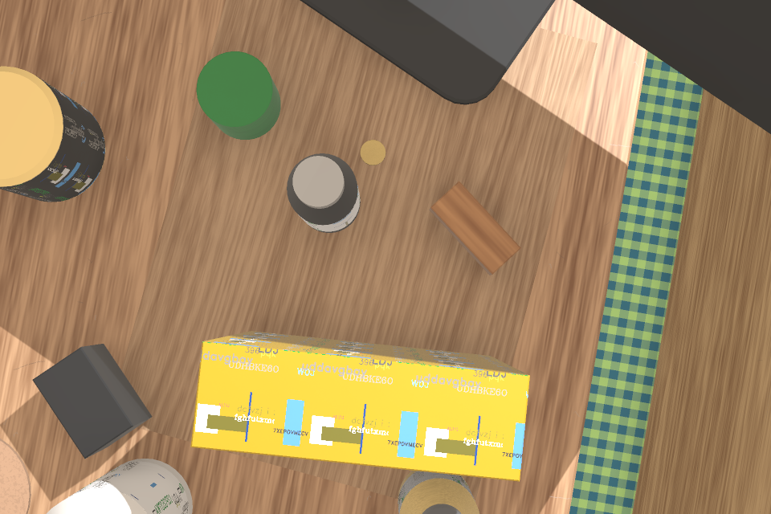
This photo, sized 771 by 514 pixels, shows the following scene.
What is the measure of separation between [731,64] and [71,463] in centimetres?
50.8

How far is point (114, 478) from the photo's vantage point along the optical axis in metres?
0.675

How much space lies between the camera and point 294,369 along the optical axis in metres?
0.555

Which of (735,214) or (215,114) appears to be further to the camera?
(735,214)

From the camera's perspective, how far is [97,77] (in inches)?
30.42

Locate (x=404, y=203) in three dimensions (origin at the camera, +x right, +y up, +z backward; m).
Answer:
(0.013, 0.038, -0.769)

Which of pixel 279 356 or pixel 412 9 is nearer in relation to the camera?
pixel 279 356

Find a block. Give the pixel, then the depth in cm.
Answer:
(475, 228), 74.6 cm

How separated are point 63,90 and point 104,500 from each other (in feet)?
1.010

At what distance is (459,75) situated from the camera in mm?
763

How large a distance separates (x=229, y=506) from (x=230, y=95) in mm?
284

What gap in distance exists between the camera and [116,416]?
0.704 m

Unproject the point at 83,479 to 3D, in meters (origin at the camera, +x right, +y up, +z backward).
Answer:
(-0.211, -0.155, -0.761)

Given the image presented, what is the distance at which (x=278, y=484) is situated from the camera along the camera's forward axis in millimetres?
761

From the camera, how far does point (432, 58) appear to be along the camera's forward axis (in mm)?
763

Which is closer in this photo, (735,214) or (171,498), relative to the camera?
(171,498)

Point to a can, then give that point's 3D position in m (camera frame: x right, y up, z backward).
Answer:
(46, 140), at (-0.206, 0.071, -0.660)

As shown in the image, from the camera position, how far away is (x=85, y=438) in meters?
0.703

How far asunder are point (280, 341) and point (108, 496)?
131 millimetres
